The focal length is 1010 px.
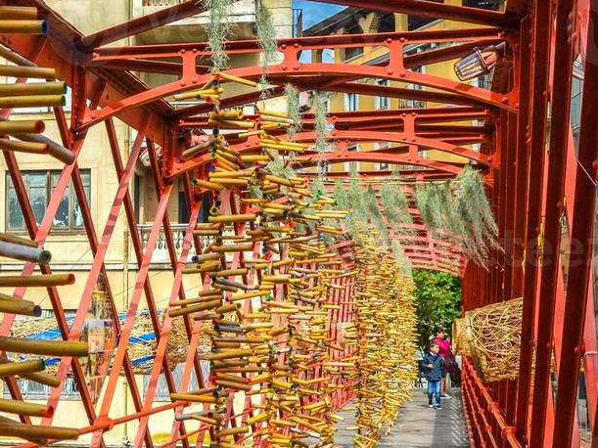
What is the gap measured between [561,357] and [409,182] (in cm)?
1157

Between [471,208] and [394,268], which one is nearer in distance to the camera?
[471,208]

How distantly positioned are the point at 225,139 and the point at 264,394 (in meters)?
1.64

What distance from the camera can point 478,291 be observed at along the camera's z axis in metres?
15.4

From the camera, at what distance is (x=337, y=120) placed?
10601 millimetres

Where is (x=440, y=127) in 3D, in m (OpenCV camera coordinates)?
(1.59, -1.09, 11.94)

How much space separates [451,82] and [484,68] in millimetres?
3632

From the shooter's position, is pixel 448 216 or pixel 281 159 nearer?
pixel 281 159

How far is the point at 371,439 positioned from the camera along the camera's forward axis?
41.1 ft

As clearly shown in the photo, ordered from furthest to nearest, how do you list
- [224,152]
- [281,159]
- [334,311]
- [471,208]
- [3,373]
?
1. [334,311]
2. [471,208]
3. [281,159]
4. [224,152]
5. [3,373]

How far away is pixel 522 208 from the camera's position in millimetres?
6522

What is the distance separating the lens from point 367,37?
7389 mm

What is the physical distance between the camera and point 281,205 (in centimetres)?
511

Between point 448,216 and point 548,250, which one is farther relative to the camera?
point 448,216

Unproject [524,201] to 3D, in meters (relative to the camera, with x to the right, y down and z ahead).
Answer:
(1.34, -0.12, 6.36)

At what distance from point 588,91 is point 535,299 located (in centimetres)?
170

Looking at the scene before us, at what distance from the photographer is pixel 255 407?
6322mm

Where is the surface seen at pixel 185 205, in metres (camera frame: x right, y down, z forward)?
(-2.56, -0.41, 22.66)

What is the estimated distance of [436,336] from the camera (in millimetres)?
23943

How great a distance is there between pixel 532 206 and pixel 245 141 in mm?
2159

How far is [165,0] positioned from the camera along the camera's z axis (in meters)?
21.1

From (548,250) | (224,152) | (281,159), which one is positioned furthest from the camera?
(281,159)

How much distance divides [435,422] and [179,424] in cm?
1264
